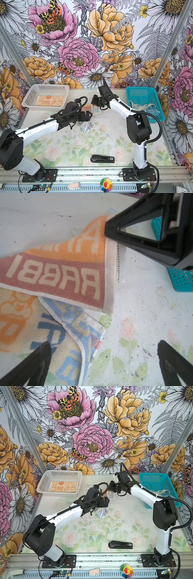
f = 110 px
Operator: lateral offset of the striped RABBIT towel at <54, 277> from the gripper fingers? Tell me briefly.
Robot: My estimate is 3.3 inches to the left.
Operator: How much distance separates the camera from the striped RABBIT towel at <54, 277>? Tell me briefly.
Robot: 7.3 inches, roughly.
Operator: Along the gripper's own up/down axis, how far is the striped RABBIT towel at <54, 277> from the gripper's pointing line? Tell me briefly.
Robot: 0.7 inches up in the wrist view.
